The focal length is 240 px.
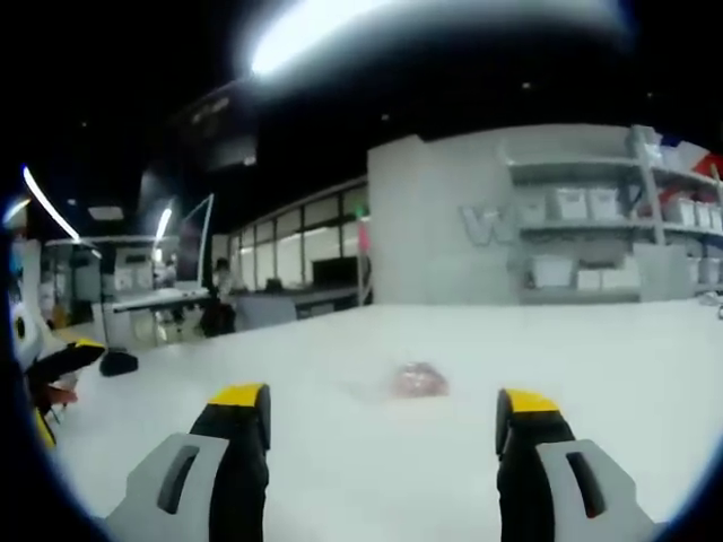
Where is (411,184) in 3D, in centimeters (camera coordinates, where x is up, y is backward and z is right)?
(114.0, -268.5, 40.5)

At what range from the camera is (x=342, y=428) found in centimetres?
21.0

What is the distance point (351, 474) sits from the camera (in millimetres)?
142

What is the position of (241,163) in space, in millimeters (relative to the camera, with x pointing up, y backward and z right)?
(281, -458, -328)

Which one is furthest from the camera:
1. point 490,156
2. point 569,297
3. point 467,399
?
point 490,156

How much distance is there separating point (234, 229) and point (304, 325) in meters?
6.037

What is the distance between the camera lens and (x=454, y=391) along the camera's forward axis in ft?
0.913

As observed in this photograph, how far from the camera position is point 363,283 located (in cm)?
286.1

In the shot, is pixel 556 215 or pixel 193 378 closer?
pixel 193 378

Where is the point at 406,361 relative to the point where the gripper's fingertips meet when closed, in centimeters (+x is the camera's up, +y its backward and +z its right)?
(-9.0, -27.8, 3.9)

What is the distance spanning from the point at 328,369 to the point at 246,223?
5.980m

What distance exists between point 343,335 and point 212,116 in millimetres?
757

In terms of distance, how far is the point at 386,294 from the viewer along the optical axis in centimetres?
285.0

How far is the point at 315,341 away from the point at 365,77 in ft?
8.054

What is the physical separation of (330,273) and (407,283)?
1.076 meters

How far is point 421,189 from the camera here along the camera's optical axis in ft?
8.697

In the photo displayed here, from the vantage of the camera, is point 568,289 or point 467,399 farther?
point 568,289

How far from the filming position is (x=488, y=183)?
2.359 meters

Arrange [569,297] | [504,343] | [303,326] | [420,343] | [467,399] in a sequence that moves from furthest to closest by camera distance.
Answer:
[569,297], [303,326], [420,343], [504,343], [467,399]

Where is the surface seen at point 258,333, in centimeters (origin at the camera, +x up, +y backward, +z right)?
(-15.6, -62.6, -34.9)

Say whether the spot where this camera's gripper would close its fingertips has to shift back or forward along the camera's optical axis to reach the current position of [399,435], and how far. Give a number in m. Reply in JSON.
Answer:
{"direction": "forward", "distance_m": 0.069}

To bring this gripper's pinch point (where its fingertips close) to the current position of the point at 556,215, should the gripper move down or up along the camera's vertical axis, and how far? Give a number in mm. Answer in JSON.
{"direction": "up", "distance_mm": 607}

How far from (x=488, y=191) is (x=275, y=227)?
4257 millimetres

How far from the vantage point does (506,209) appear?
229.4 centimetres

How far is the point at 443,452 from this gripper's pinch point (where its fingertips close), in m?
0.110

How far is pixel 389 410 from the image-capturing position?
9.71 inches

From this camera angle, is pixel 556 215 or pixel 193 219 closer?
pixel 193 219
